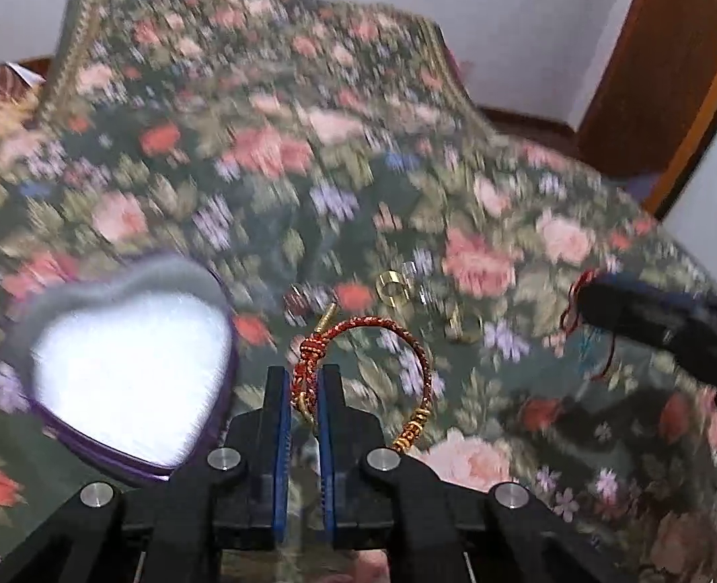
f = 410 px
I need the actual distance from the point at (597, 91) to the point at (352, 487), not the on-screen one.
Somewhere around 245.1 centimeters.
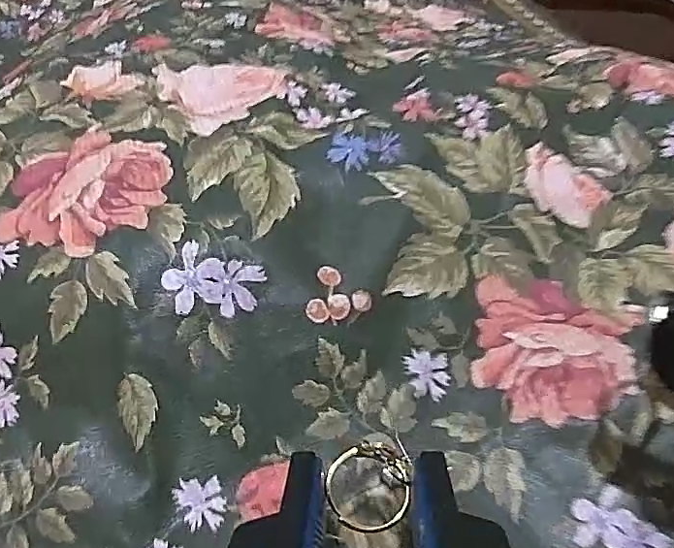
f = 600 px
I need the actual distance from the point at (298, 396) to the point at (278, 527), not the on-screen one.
Somewhere around 6.9 centimeters.
